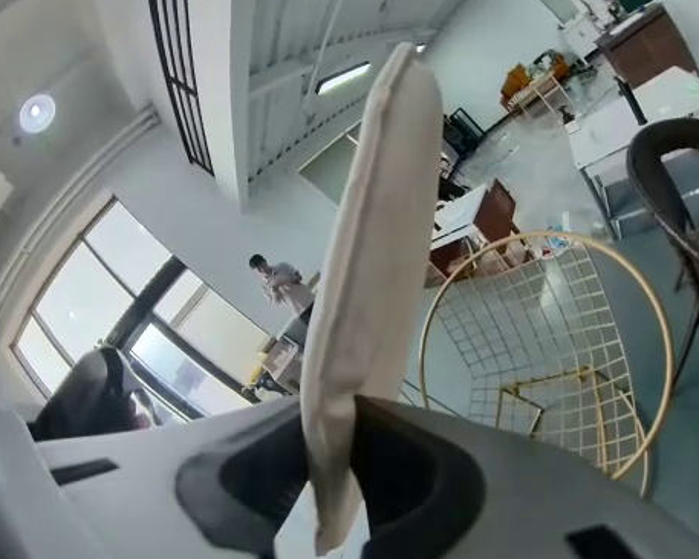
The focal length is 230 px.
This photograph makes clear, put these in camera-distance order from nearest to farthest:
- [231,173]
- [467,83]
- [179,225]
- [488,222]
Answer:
[488,222], [231,173], [179,225], [467,83]

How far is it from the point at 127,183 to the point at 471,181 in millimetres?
6026

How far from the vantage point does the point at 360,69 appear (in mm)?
2547

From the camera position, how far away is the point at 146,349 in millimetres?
2681

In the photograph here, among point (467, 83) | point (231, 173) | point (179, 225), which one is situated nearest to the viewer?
point (231, 173)

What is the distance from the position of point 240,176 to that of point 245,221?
3.026 feet

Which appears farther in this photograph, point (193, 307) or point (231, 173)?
point (193, 307)

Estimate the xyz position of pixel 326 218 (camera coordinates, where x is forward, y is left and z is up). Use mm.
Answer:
(3871, 384, 1048)

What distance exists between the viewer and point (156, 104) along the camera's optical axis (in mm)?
2465

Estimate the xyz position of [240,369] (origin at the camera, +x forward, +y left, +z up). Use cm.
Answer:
(318.0, 164.6, -138.8)

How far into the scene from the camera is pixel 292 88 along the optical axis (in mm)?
2348

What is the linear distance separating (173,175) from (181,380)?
10.637ft

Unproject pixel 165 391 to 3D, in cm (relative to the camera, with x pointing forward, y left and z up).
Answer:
(267.1, 273.0, -168.9)

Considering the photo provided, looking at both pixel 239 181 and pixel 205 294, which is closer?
pixel 239 181

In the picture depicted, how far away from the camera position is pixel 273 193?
3565 millimetres

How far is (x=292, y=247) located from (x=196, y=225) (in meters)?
1.53

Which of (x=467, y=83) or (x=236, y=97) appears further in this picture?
(x=467, y=83)

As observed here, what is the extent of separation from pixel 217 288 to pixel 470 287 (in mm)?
3123

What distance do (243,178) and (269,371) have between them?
2.49 meters

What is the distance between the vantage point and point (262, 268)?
96.41 inches

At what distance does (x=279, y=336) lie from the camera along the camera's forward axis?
295.4 cm

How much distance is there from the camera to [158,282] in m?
2.88

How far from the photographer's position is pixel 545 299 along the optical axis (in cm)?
98.6
